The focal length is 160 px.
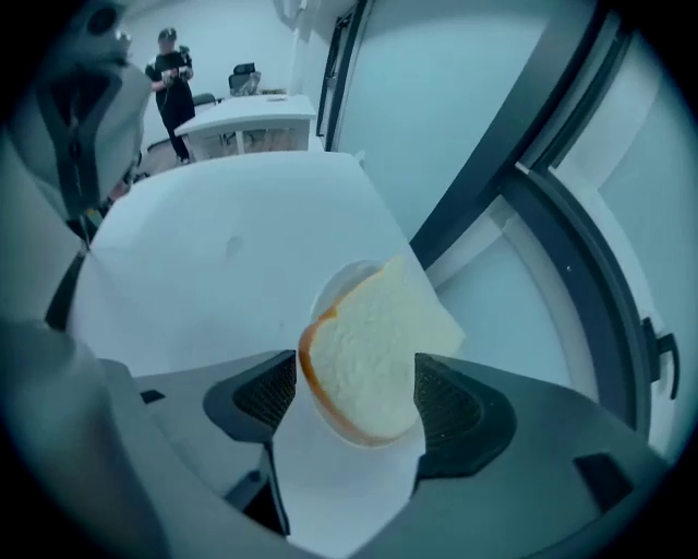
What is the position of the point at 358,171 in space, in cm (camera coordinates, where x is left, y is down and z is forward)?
(-1.6, -22.1, 31.4)

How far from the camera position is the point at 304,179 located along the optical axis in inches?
10.35

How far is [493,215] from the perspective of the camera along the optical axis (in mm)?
322

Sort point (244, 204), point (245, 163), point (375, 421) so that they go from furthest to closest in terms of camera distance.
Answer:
point (245, 163) → point (244, 204) → point (375, 421)

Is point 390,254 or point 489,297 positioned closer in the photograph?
point 390,254

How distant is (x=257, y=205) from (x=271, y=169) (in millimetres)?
105

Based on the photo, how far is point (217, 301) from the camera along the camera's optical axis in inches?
5.66

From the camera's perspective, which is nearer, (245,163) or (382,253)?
(382,253)

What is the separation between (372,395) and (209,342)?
0.524 ft

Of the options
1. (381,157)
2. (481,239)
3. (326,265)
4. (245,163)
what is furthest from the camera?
(381,157)

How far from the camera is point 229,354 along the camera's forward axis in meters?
0.12

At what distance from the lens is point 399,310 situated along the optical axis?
0.17 meters

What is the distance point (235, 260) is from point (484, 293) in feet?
1.82

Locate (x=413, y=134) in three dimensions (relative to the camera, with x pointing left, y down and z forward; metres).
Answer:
(-0.252, -0.565, 0.514)

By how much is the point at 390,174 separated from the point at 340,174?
0.56 meters

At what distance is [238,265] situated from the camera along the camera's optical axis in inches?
6.58

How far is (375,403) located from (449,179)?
581mm

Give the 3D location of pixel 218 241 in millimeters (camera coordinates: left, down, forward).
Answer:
(168, -44, 175)

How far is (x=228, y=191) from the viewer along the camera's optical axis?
21.5 centimetres

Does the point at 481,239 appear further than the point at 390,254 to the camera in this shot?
Yes

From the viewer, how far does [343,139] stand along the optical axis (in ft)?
4.21

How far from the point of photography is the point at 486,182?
24.6cm
